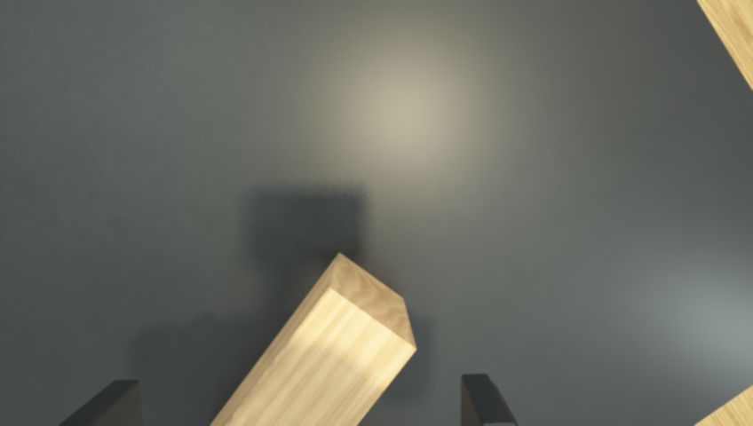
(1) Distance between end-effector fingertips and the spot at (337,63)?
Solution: 158 mm.
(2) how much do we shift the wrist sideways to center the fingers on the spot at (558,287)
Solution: Right: 115 mm.
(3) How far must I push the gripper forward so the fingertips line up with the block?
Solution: 47 mm.
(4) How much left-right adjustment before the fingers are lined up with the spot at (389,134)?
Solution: Right: 26 mm.
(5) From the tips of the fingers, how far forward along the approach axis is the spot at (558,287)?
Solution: 110 mm.
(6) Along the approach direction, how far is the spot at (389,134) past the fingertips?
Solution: 106 mm.
